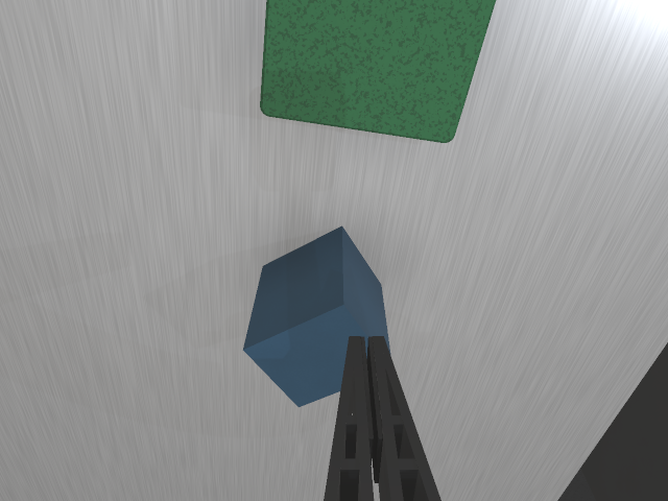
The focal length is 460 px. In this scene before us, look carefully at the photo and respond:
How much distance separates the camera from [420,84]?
159 mm

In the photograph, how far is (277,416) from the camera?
1.059 ft

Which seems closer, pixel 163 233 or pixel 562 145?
pixel 562 145

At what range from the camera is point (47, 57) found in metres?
0.19

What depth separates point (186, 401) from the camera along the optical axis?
31.4 centimetres

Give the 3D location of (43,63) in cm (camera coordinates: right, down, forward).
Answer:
(-12.4, -8.0, 19.4)

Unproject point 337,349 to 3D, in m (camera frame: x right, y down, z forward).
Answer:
(0.002, 0.043, 0.198)

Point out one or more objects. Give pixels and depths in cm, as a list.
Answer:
- block (313, 315): 18.9 cm

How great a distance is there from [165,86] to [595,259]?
0.769 ft

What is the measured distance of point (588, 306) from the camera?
0.27 m

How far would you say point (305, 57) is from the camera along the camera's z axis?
155mm

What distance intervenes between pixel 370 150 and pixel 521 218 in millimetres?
87

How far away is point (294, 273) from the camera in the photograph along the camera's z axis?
225mm

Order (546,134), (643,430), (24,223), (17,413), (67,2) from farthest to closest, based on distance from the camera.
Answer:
(643,430) > (17,413) > (24,223) > (546,134) > (67,2)

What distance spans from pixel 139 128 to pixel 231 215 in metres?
0.06

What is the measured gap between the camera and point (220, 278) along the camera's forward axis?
0.26m

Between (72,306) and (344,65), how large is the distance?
0.22 m
